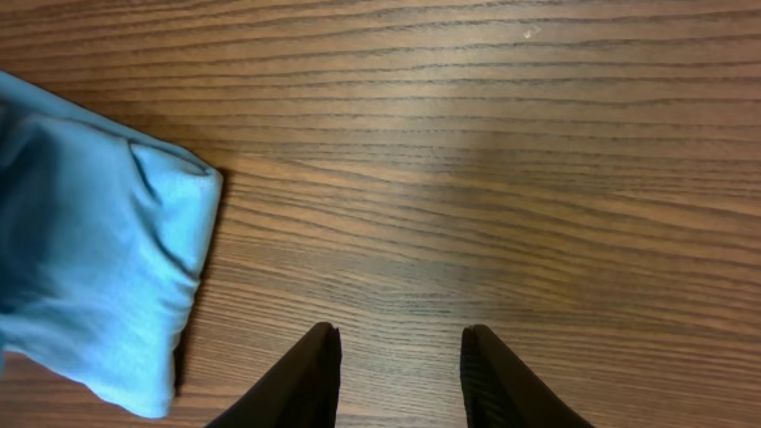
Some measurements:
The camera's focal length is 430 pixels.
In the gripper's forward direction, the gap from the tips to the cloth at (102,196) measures 15 centimeters.
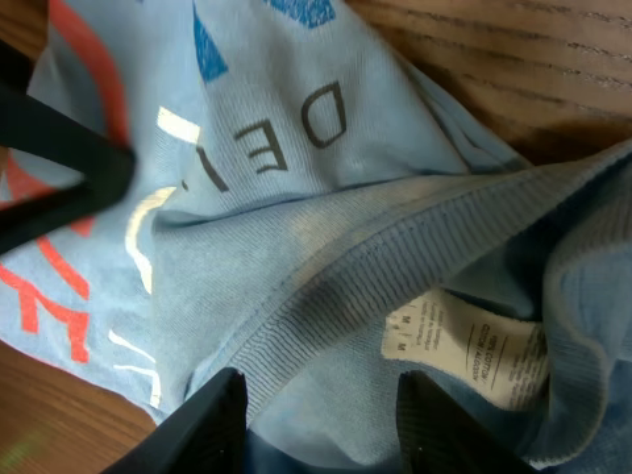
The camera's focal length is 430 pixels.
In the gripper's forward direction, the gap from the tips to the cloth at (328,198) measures 3 centimeters.
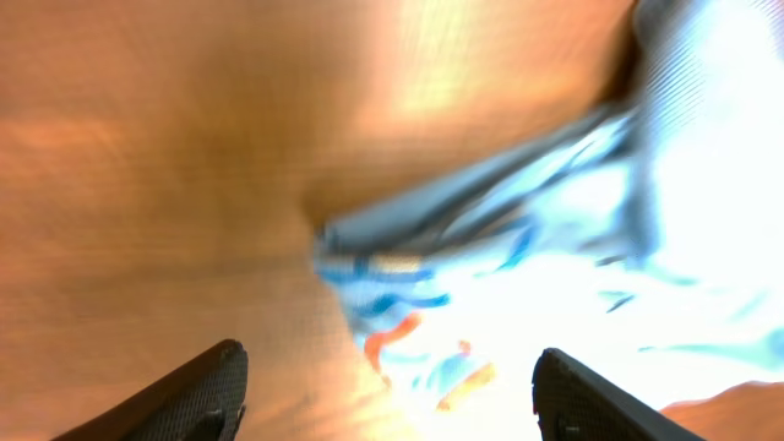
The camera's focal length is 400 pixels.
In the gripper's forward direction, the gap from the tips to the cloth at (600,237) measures 11 centimeters.
